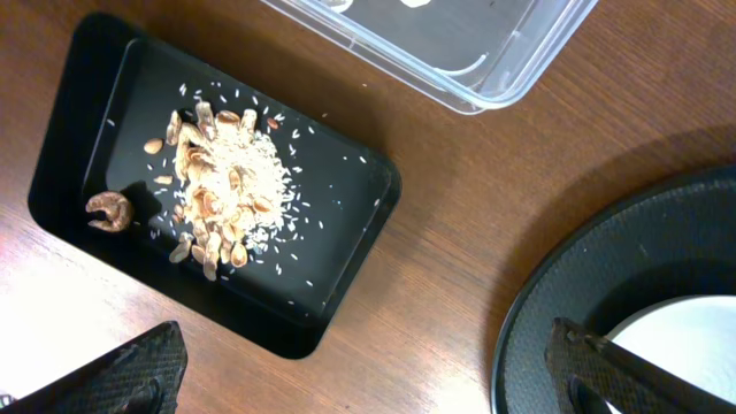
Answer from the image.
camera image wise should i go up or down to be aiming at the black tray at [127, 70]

Up in the wrist-cam view.

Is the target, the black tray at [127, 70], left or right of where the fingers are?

The answer is left.

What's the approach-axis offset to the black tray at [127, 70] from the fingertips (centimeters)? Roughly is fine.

About 26 centimetres along the axis.

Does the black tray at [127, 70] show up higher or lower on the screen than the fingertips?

In the camera image, the black tray at [127, 70] appears higher than the fingertips.

